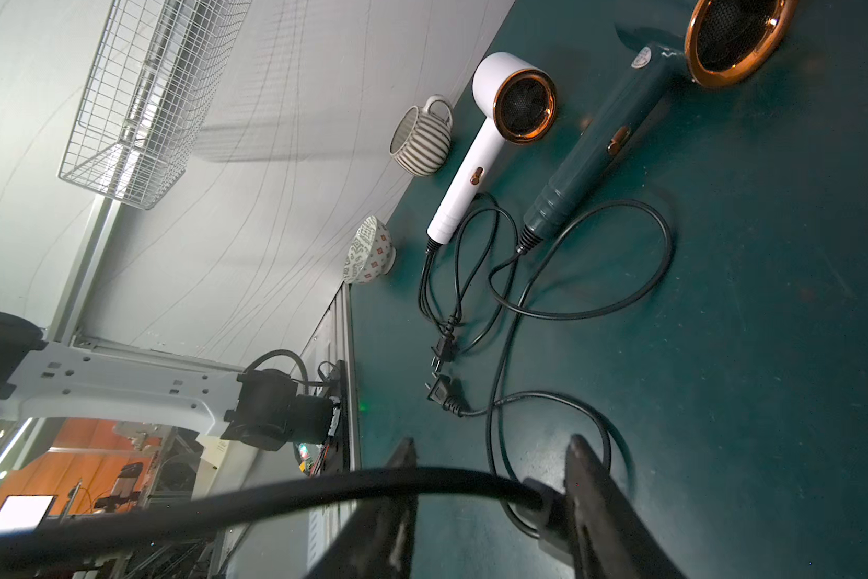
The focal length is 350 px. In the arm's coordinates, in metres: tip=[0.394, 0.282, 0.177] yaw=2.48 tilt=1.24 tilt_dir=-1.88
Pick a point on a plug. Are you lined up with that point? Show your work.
Plug: at (546, 506)
Where the gripper would land if it went straight down: (706, 499)
Error right in the image ≈ 0.008 m (as if seen from straight overhead; perspective puts the point's pixel left of the landing spot)
Error up in the image ≈ -0.010 m
Image right, in the arm's axes = (cos(yaw), sin(yaw)) = (cos(2.48), sin(2.48)) = (-0.789, 0.614)
Image up, in the arm's axes = (-sin(yaw), cos(yaw)) = (-0.614, -0.789)
Move = error right * image right + error up * image up = 0.008 * (-0.789, 0.614) + (-0.010) * (-0.614, -0.789) = (0.000, 0.013) m
Target = tip + move = (0.394, 0.282) + (0.000, 0.013) = (0.394, 0.295) m
Distance to move = sqrt(0.000^2 + 0.013^2) = 0.013 m
Lined up (within 0.02 m)? 0.013 < 0.02, so yes
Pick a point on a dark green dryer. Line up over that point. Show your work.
Dark green dryer: at (623, 131)
Where the gripper would land if it went straight down: (706, 499)
Error right in the image ≈ 0.029 m (as if seen from straight overhead; perspective puts the point's pixel left of the landing spot)
Error up in the image ≈ 0.235 m
Image right, in the arm's axes = (cos(yaw), sin(yaw)) = (cos(2.48), sin(2.48)) = (-0.789, 0.614)
Image up, in the arm's axes = (-sin(yaw), cos(yaw)) = (-0.614, -0.789)
Move = error right * image right + error up * image up = 0.029 * (-0.789, 0.614) + 0.235 * (-0.614, -0.789) = (-0.167, -0.168) m
Target = tip + move = (0.394, 0.282) + (-0.167, -0.168) = (0.227, 0.114) m
Distance to move = sqrt((-0.167)^2 + (-0.168)^2) = 0.237 m
Lined up already (within 0.02 m)? 0.237 >= 0.02, so no
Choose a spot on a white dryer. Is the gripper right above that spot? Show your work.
White dryer: at (492, 131)
Where the gripper would land if it went straight down: (706, 499)
Error right in the image ≈ -0.109 m
Error up in the image ≈ 0.359 m
Image right, in the arm's axes = (cos(yaw), sin(yaw)) = (cos(2.48), sin(2.48)) = (-0.789, 0.614)
Image up, in the arm's axes = (-sin(yaw), cos(yaw)) = (-0.614, -0.789)
Move = error right * image right + error up * image up = -0.109 * (-0.789, 0.614) + 0.359 * (-0.614, -0.789) = (-0.134, -0.350) m
Target = tip + move = (0.394, 0.282) + (-0.134, -0.350) = (0.260, -0.068) m
Distance to move = sqrt((-0.134)^2 + (-0.350)^2) = 0.375 m
Lined up (within 0.02 m)? 0.375 >= 0.02, so no
